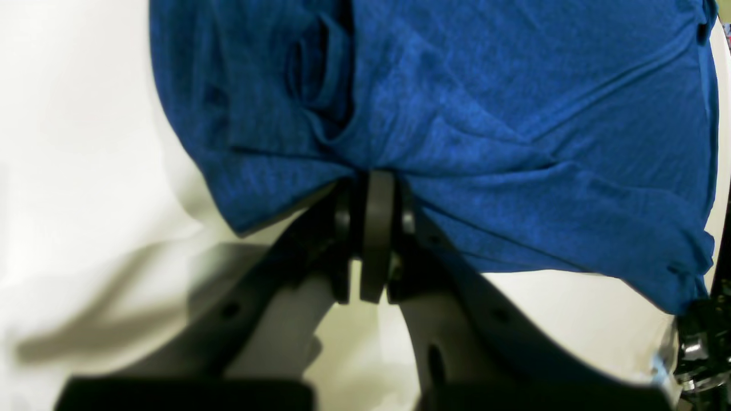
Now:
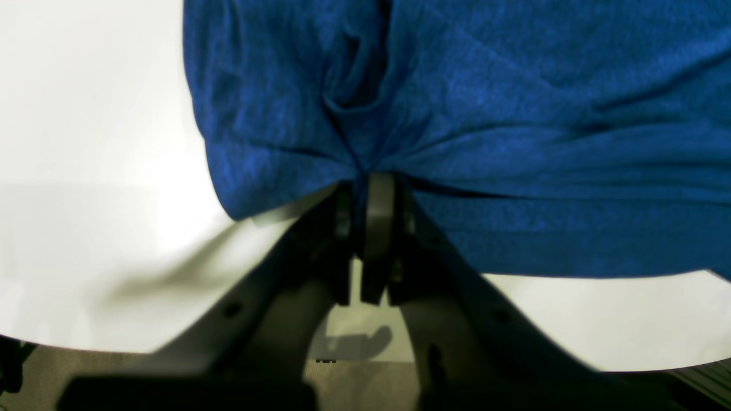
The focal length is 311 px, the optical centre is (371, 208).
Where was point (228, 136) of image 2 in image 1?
moved
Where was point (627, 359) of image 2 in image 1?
out of view
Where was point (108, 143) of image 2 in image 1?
out of view
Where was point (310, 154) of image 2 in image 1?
moved
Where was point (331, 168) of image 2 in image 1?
moved
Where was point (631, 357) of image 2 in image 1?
out of view
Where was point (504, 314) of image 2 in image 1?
on the gripper
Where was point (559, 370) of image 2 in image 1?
on the gripper
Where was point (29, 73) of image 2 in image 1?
out of view
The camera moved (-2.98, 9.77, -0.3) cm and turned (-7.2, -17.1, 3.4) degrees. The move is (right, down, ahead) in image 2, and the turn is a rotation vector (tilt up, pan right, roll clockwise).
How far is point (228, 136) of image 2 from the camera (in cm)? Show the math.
Match in image 1: it moved, so can't triangulate
Estimated depth ≈ 10.8 cm
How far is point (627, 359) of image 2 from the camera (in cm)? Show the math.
Match in image 1: out of view, so can't triangulate
Estimated depth ≈ 18.8 cm
